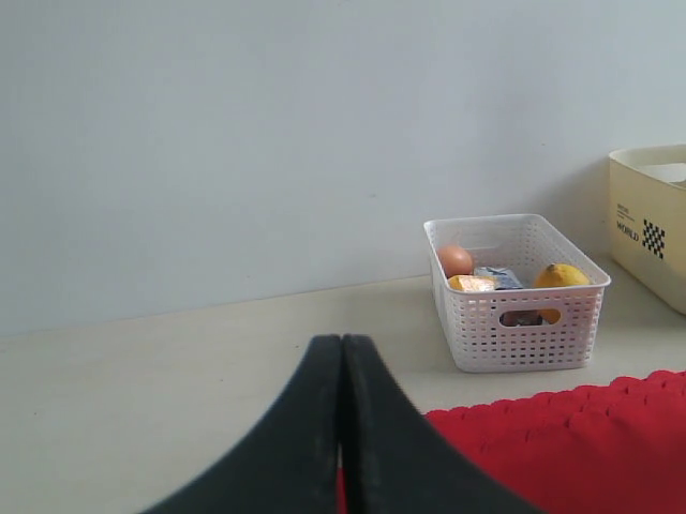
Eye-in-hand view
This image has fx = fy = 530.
**Now find how far the spot at pixel 159,465 is from the spot at pixel 286,216. Use mm. Tell me briefly.**
Just about 291 mm.

**For this image, determine the depth of the spot at pixel 286,216. Use mm. Answer in a sentence.**
I'd estimate 602 mm.

**Camera distance of the spot at pixel 227,333 (mm)? Tell me briefly.**
About 567 mm.

